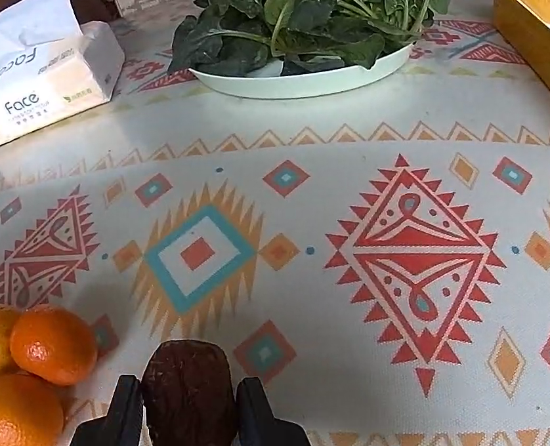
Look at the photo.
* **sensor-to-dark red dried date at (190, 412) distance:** 0.096 m
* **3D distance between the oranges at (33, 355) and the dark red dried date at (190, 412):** 0.062 m
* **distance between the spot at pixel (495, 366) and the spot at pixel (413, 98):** 0.157 m
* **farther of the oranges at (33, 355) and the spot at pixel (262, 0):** the spot at pixel (262, 0)
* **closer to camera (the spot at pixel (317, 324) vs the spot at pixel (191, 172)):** the spot at pixel (317, 324)
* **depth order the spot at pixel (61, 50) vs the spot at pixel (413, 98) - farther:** the spot at pixel (61, 50)
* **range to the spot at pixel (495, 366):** 0.115 m
